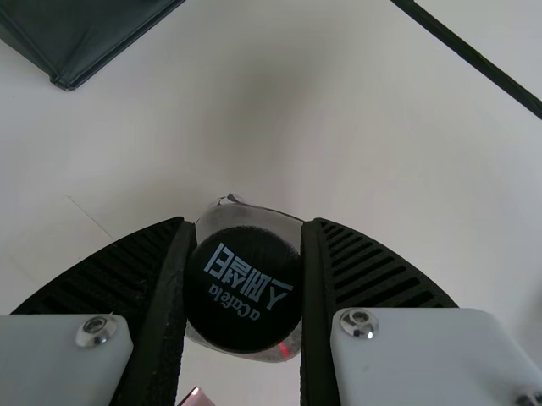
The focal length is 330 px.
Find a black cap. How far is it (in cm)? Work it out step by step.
Position in the image: (243, 275)
Endpoints: (243, 227), (243, 352)
Size in the image = 352 - 227 = 125 px
Actual size ≈ 3.8 cm
Depth = focal length * actual size / size in the image = 330 * 3.8 / 125 = 10.0 cm
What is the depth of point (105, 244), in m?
0.259
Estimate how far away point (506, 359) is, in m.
0.060
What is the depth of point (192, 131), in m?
0.283
